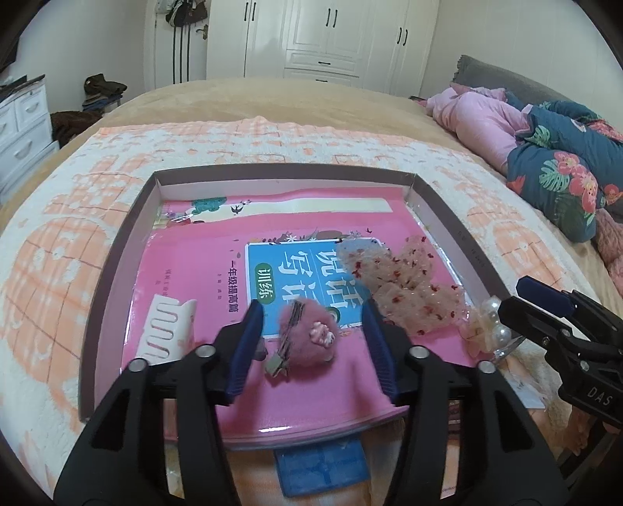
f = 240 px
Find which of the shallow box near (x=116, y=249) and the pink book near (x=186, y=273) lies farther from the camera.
the pink book
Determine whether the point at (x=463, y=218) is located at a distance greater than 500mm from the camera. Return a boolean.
false
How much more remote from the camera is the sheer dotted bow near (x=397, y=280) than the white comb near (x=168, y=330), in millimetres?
approximately 58mm
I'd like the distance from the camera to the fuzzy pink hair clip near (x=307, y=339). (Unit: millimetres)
approximately 120mm
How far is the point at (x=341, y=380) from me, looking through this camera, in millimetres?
approximately 131mm
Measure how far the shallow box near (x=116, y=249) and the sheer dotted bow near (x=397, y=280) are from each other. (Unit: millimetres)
approximately 204mm
